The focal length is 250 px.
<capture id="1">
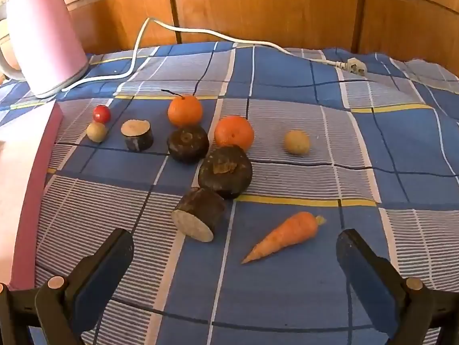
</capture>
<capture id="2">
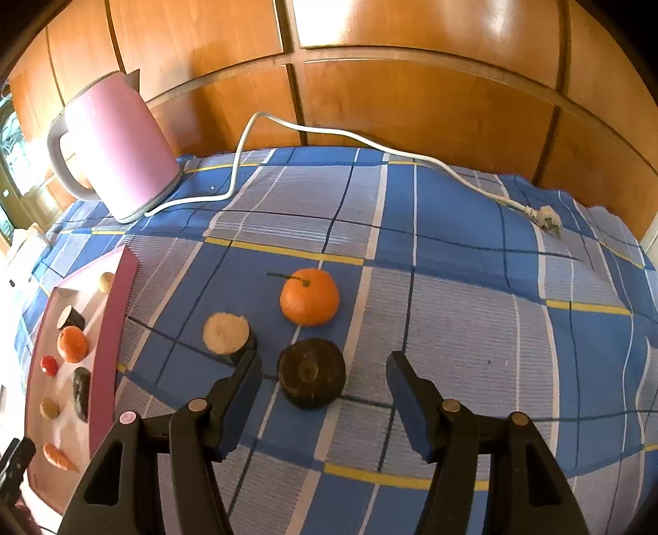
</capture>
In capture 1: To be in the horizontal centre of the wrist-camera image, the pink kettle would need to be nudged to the right.
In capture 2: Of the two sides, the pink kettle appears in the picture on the left.
